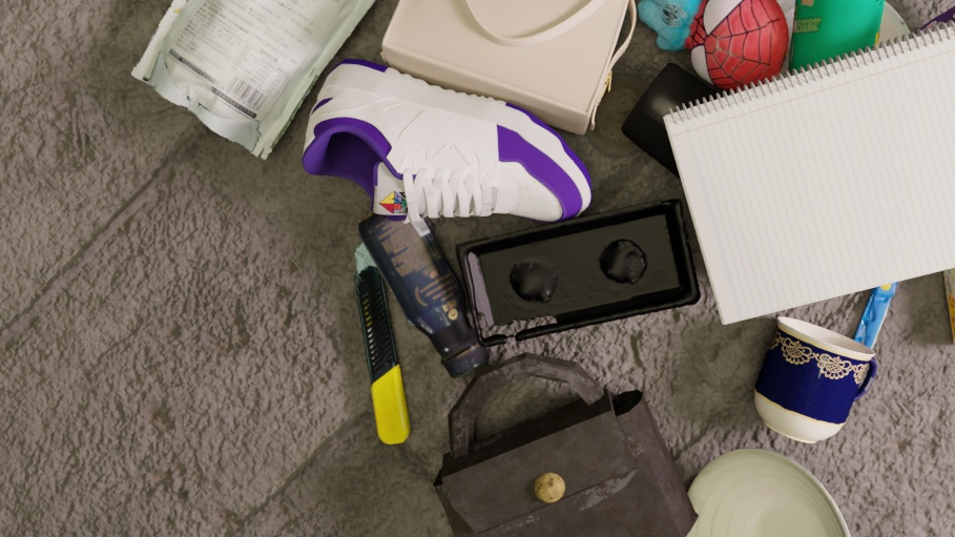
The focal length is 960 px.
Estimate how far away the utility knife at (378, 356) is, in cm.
85.9
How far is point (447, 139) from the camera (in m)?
0.739
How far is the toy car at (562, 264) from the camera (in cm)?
82.5
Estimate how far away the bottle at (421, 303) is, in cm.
83.5
